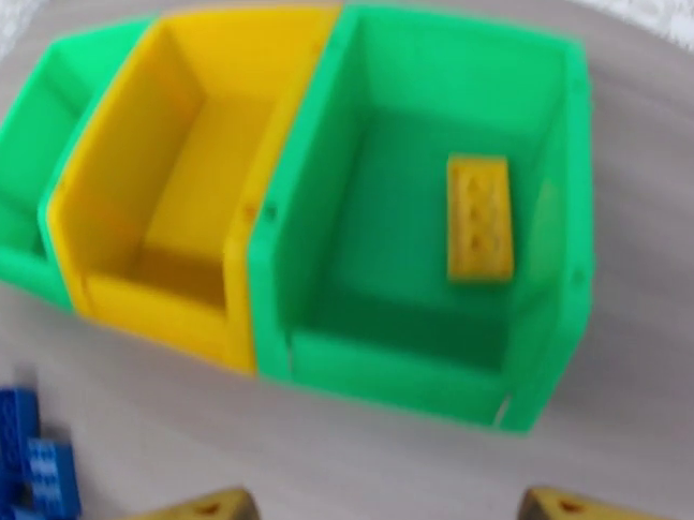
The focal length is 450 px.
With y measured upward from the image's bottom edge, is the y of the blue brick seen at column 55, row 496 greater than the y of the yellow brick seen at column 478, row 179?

no

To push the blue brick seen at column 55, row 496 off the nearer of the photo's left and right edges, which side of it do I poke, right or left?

right

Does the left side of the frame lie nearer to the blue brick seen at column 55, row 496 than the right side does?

yes

